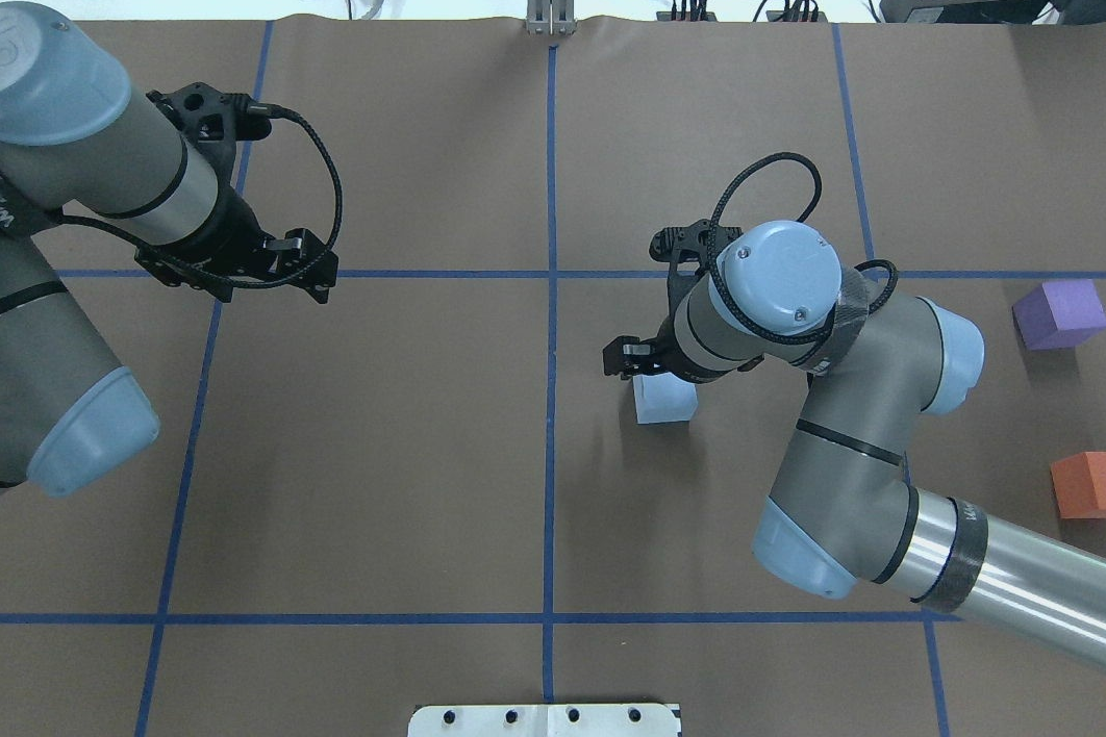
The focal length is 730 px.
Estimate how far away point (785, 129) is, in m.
0.98
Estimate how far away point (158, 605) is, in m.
0.76
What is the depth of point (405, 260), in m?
0.90
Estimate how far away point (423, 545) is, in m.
0.78
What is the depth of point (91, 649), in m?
0.74
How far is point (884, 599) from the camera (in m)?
0.77
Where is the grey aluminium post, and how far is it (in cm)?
(550, 11), 99.1 cm
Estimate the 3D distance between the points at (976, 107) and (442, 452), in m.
0.85
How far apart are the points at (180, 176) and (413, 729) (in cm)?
54.3
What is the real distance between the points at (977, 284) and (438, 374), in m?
0.67
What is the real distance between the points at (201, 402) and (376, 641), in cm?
33.8
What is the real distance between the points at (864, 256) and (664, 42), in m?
0.41
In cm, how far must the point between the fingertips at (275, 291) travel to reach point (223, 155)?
17.6
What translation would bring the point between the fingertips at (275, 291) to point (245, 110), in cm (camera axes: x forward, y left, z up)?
-13.1, -3.0, 12.3
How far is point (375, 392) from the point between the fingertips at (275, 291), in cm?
20.3
